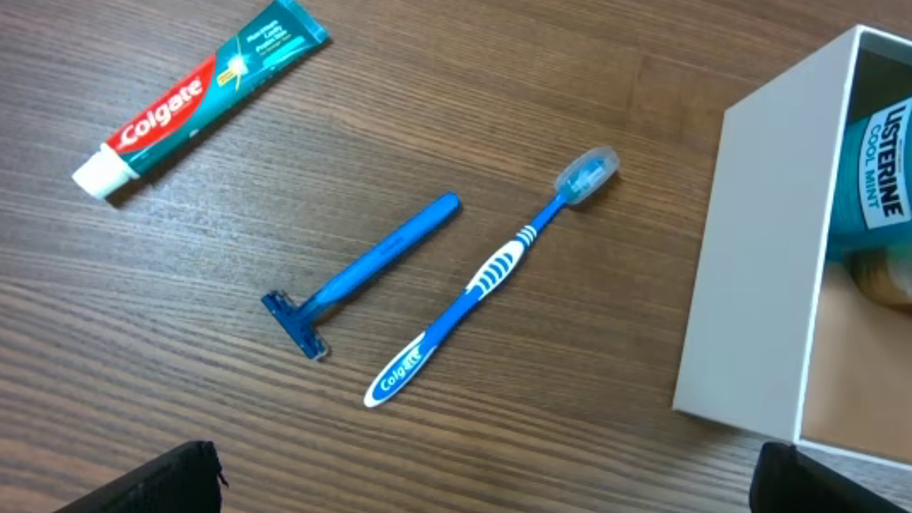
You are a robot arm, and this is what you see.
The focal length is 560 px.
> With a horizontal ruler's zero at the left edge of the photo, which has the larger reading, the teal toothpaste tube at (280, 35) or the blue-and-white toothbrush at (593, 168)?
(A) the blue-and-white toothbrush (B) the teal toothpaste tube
(A)
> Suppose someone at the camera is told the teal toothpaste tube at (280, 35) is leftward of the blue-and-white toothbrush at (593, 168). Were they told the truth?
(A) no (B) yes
(B)
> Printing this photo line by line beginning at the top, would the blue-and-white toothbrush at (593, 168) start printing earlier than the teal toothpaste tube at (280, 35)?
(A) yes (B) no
(B)
